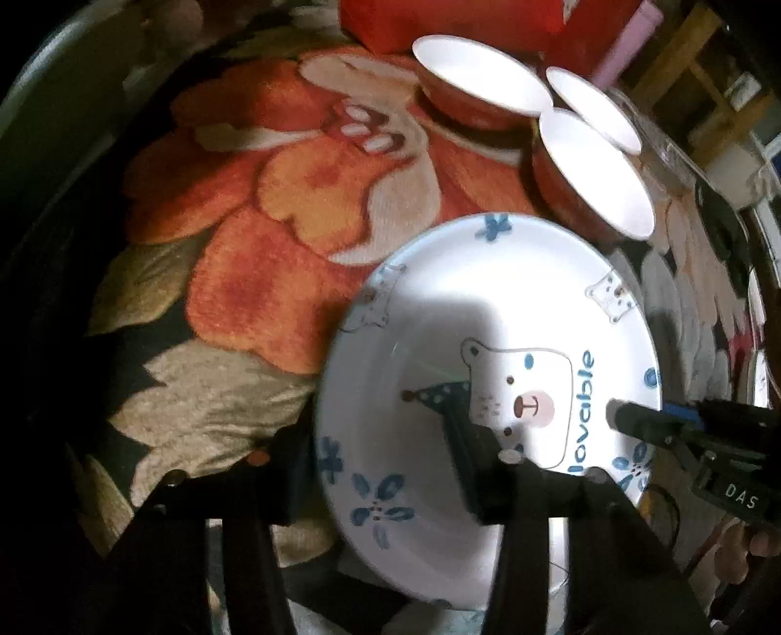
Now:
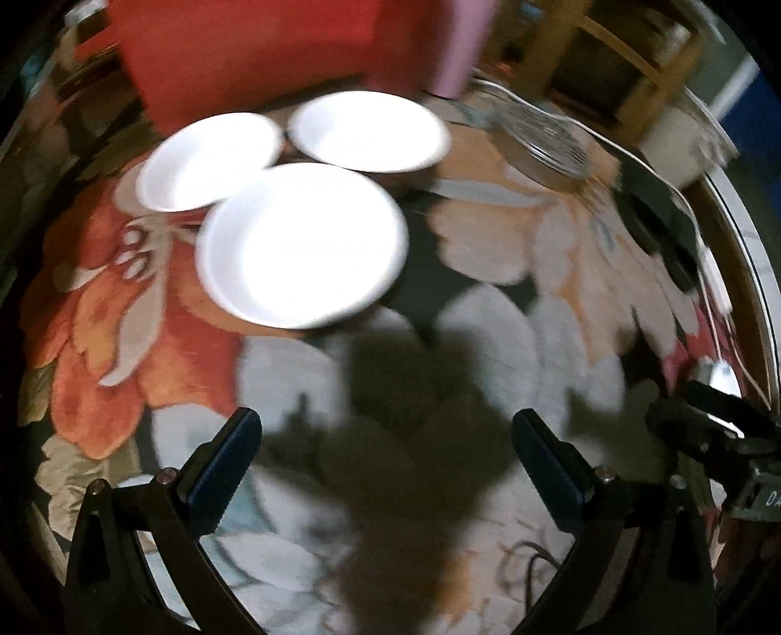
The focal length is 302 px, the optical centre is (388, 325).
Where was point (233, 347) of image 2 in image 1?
hidden
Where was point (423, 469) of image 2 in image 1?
hidden
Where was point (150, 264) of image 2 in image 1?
[401, 146]
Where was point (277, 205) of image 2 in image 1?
[564, 141]
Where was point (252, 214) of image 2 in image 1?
[553, 139]
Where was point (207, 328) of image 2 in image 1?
hidden
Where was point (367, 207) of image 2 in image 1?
[622, 171]
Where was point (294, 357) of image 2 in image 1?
hidden
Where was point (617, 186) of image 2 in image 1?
[699, 200]
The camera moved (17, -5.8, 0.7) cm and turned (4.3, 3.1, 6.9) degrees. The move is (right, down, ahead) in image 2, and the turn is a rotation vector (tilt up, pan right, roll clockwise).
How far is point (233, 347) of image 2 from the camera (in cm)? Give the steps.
Match in image 1: hidden, so can't triangulate
Depth by eye ≈ 16.9 cm
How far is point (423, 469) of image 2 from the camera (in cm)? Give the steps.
Match in image 1: hidden, so can't triangulate
Depth by eye ≈ 16.6 cm
